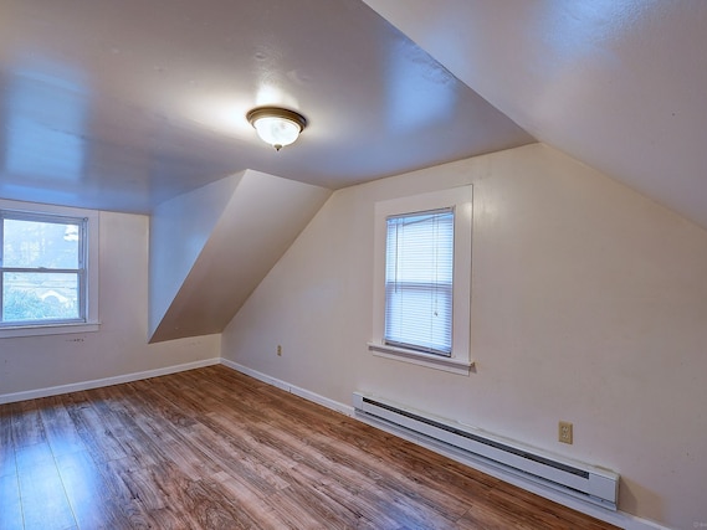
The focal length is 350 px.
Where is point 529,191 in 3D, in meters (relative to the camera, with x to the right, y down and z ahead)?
(1.08, -0.45, 2.14)

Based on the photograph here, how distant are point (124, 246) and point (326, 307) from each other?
260 cm

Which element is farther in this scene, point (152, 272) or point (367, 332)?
point (152, 272)

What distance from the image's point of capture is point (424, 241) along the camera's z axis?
2660 millimetres

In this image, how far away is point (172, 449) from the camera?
262 cm

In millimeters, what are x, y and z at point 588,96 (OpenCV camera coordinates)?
(718, -516, 1061)

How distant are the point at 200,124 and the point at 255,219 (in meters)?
1.37

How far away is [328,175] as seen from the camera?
2.90m

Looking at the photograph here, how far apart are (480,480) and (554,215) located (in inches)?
66.7

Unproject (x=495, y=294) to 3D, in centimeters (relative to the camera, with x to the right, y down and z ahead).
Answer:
(93, 20, 229)

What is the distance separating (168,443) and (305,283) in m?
1.77

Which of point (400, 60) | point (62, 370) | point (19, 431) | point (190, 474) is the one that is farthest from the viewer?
point (62, 370)

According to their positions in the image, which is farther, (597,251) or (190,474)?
(190,474)

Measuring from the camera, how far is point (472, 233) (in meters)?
2.38

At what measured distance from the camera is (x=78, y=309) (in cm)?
399

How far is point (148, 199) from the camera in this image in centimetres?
366

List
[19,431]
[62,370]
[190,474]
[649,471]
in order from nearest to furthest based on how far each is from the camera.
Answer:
[649,471] → [190,474] → [19,431] → [62,370]

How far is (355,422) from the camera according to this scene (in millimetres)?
3051

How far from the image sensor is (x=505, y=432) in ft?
7.29

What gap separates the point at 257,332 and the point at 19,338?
2277mm

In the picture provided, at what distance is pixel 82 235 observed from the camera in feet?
13.1

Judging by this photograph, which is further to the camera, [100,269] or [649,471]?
[100,269]

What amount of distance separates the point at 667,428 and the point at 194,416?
3.39 metres
